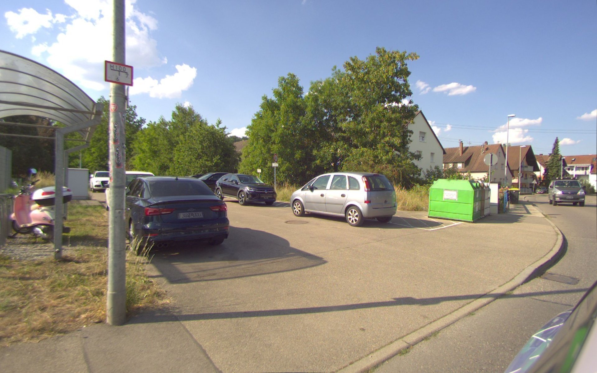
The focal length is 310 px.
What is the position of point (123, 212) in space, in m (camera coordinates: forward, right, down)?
(3.08, -1.71, 0.29)

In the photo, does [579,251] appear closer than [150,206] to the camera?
No

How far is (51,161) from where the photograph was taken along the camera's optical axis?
33.7 meters

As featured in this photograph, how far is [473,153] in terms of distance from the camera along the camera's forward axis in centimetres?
6349

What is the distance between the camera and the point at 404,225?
9372 mm

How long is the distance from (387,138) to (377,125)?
3238 millimetres

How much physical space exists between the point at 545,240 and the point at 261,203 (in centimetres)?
1118

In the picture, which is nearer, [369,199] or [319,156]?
[369,199]

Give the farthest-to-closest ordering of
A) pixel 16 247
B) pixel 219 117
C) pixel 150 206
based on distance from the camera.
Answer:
pixel 219 117 → pixel 16 247 → pixel 150 206

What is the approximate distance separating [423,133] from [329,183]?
1495 inches

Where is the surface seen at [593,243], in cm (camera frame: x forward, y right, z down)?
(795, 769, 151)

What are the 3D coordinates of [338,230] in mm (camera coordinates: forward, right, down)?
(8258, 1170, 1231)

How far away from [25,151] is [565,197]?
143ft

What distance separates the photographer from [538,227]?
9.74 m

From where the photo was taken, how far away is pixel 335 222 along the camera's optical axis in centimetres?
954

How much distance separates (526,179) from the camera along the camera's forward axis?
7125cm

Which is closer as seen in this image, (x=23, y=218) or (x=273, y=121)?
(x=23, y=218)

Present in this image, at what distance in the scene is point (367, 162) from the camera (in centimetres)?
2071

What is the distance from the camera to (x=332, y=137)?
3010 cm

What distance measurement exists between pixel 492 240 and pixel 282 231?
202 inches

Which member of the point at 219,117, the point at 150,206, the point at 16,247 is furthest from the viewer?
the point at 219,117

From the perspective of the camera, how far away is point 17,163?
26522 millimetres

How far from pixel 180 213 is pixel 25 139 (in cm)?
3063
